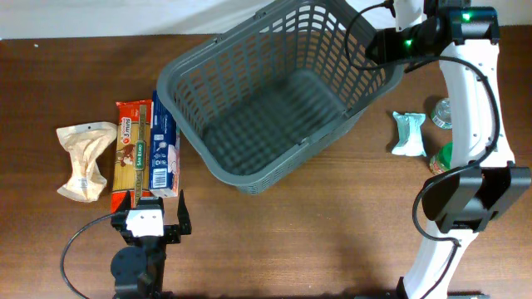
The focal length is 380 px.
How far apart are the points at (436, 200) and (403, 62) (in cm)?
29.2
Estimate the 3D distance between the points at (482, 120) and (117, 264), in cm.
56.5
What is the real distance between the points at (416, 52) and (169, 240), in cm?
56.9
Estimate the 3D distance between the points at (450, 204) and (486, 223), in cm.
8.2
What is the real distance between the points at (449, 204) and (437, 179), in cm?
4.2
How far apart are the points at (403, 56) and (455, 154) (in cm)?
24.6
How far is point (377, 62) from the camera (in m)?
0.736
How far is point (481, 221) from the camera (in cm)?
53.8
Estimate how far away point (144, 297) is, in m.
0.606
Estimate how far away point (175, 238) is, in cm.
73.0
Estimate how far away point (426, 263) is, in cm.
61.7
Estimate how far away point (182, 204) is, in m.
0.736
